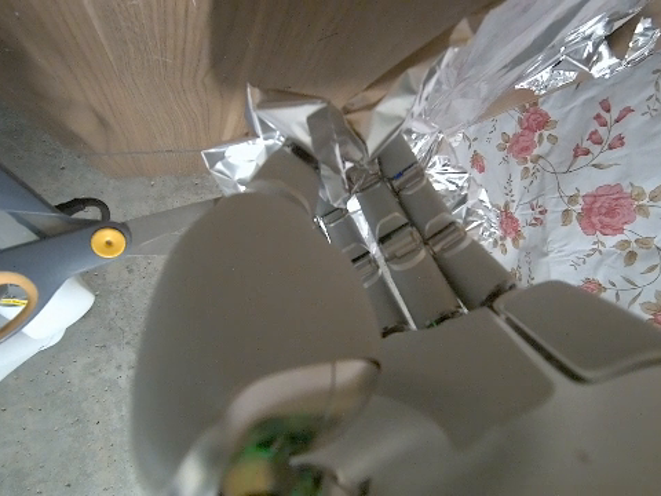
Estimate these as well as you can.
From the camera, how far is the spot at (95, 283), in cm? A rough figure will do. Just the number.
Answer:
72
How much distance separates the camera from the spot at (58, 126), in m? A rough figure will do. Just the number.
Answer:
0.39
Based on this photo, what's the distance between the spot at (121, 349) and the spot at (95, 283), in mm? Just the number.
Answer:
152
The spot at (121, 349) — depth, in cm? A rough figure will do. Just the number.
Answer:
74
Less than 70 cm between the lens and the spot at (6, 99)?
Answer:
Yes
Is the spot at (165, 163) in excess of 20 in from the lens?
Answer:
Yes
